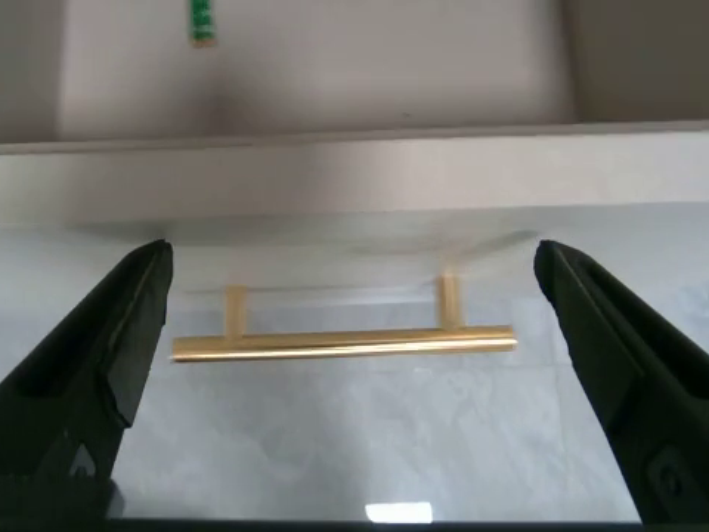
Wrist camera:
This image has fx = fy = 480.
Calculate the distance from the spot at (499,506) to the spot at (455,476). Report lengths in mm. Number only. 33
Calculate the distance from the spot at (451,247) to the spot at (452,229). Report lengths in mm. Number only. 22
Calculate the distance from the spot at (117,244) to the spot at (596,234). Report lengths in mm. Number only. 142
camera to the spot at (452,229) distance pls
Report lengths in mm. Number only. 140
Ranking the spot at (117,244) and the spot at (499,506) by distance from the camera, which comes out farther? spot at (499,506)
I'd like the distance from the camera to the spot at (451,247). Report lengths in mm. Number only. 161
